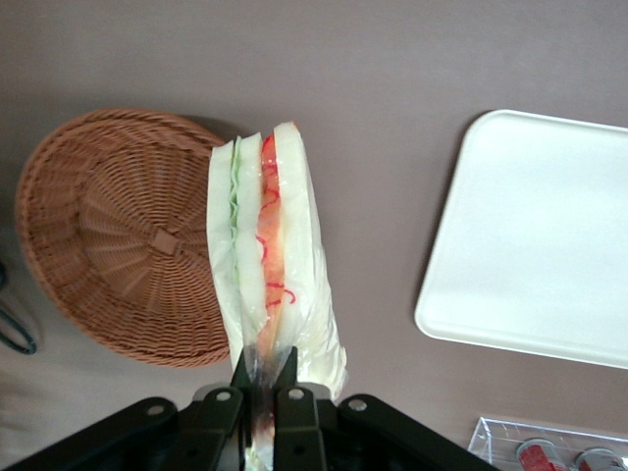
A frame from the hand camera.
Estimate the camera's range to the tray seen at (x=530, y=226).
40.8 cm.
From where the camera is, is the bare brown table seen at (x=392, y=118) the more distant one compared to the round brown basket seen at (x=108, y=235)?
Nope.
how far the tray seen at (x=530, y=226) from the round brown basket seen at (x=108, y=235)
47.5 cm.
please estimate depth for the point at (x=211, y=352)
44.5 cm.
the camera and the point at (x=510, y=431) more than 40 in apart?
Nope.
